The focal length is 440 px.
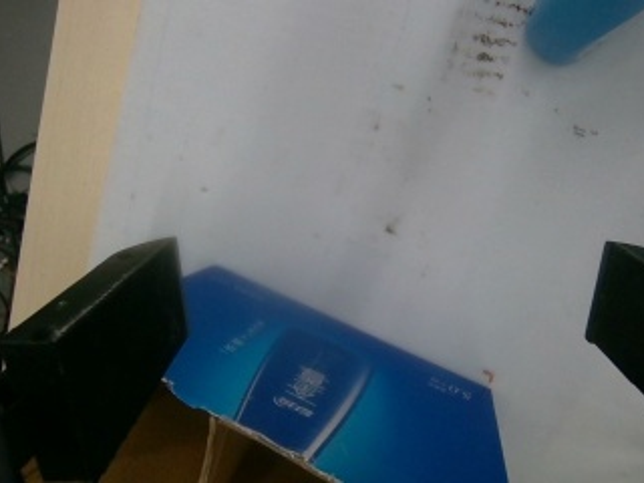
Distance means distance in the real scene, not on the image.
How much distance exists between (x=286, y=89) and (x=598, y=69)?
213mm

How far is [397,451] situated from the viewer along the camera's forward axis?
0.729ft

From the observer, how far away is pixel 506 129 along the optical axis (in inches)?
11.57

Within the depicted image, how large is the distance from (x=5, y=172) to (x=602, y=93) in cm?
142.7

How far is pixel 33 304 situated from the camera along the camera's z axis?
45.0 centimetres

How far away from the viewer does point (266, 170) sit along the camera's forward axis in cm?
34.5

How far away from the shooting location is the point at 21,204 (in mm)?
1228

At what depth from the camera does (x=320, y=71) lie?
32.0 centimetres

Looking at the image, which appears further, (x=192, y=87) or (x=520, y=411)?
(x=192, y=87)

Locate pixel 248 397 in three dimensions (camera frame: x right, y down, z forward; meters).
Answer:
(-0.037, 0.080, 0.225)

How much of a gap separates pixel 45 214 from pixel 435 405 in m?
0.39

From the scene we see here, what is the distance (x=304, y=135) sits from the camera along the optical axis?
13.06 inches

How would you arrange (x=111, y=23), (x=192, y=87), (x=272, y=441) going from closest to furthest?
1. (x=272, y=441)
2. (x=192, y=87)
3. (x=111, y=23)

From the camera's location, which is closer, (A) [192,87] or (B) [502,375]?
(B) [502,375]

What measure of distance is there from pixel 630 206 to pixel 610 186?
0.063ft

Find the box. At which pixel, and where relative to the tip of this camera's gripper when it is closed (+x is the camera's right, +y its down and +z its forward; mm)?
(359,401), offset (7, 85, 140)

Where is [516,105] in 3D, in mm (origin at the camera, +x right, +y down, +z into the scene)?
(132, -92, 290)

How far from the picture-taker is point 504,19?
28.2 centimetres
